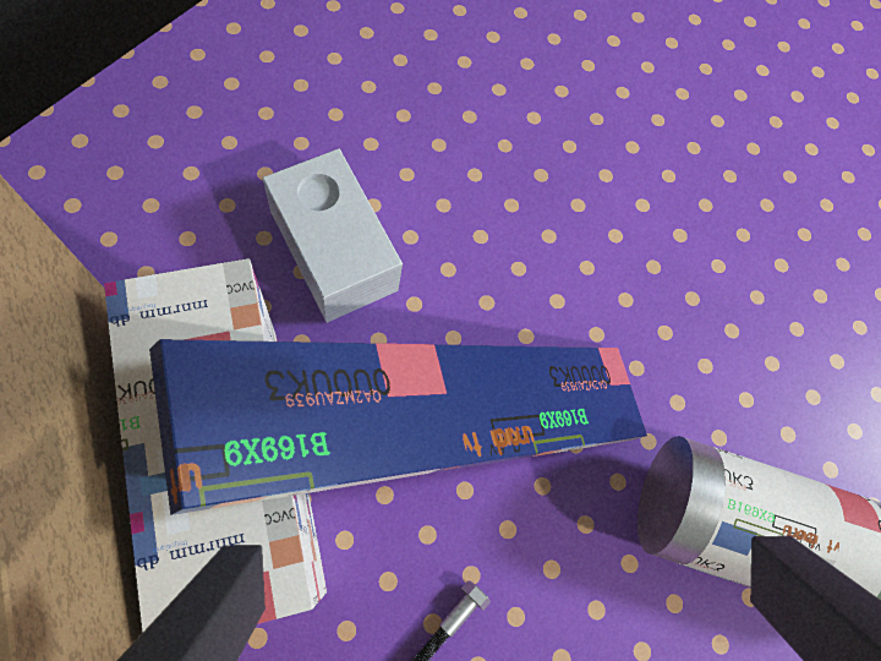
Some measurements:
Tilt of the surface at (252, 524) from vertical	90°
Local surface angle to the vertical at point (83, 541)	0°
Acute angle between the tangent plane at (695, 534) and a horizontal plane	38°
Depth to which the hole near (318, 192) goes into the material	5mm
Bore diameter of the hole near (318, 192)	21mm
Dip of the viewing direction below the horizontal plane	70°
